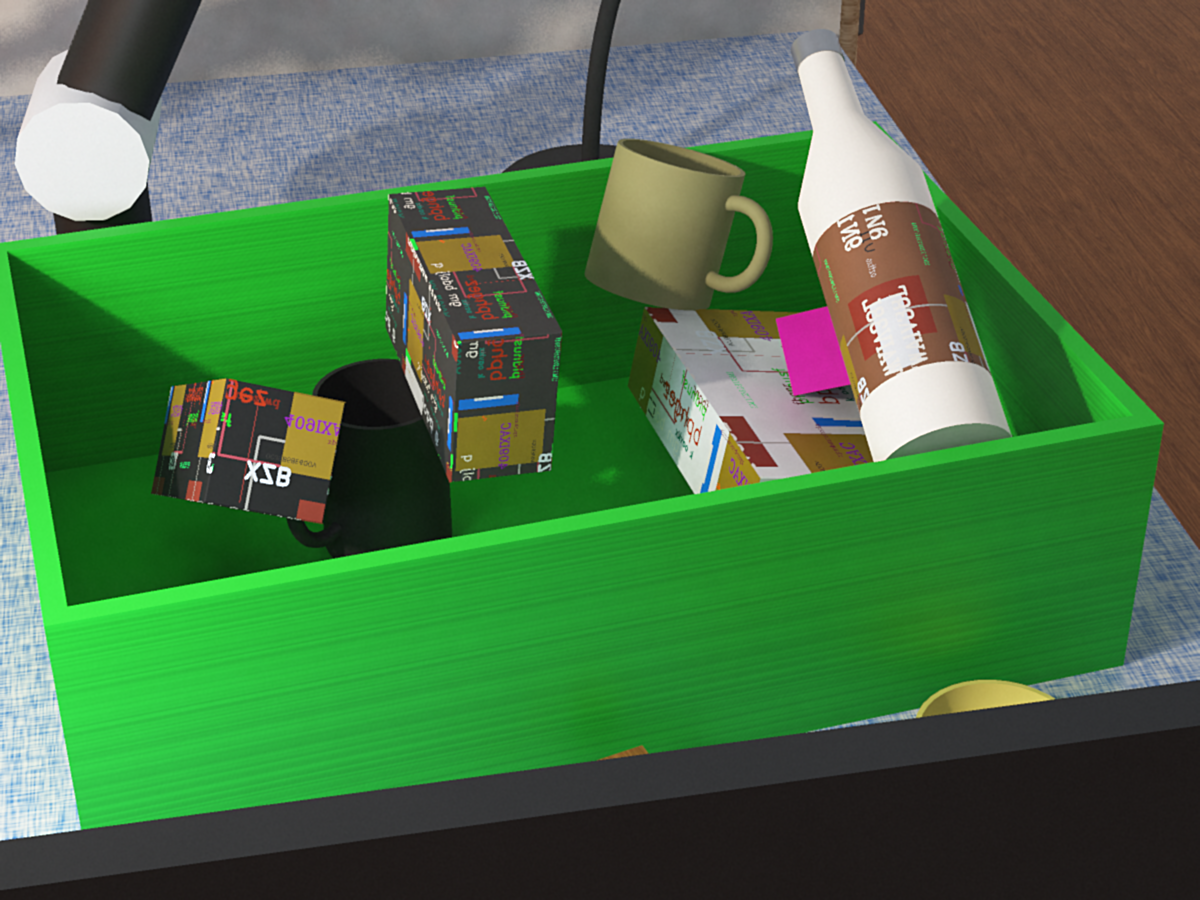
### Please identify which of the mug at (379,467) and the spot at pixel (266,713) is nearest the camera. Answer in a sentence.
It's the spot at pixel (266,713).

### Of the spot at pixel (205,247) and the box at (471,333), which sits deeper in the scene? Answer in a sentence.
It's the spot at pixel (205,247).

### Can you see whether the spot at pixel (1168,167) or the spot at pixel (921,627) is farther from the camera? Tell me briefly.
The spot at pixel (1168,167).

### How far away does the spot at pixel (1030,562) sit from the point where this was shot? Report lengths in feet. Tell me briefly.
4.0 ft or so.

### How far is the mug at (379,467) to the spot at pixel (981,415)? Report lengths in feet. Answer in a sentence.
I get 1.2 ft.

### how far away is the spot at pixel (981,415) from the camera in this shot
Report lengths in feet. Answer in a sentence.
It's about 3.9 ft away.

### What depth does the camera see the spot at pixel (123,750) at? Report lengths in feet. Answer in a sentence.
I'd estimate 3.6 ft.

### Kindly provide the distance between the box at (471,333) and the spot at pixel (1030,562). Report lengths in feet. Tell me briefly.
Roughly 1.1 ft in a straight line.

